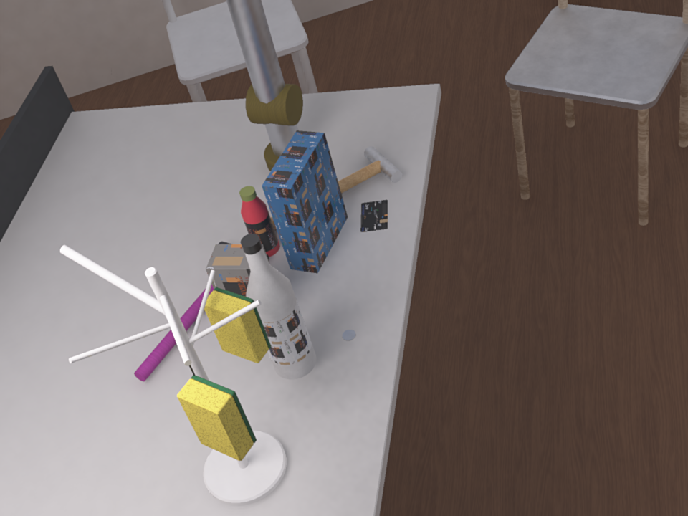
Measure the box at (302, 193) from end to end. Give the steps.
Physical size ≈ 24.1 cm
Opposite edges: (288, 143), (322, 264)
Apparent size = sqrt((322 - 288)^2 + (264 - 143)^2) = 126 px
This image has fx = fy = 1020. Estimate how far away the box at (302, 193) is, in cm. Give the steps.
Distance = focal length * physical size / apparent size = 1020 * 24.1 / 126 = 195.1 cm
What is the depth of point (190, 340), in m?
1.418
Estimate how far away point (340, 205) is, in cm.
198.2
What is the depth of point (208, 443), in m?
1.302
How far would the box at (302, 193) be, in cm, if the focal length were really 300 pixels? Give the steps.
Distance = focal length * physical size / apparent size = 300 * 24.1 / 126 = 57.4 cm
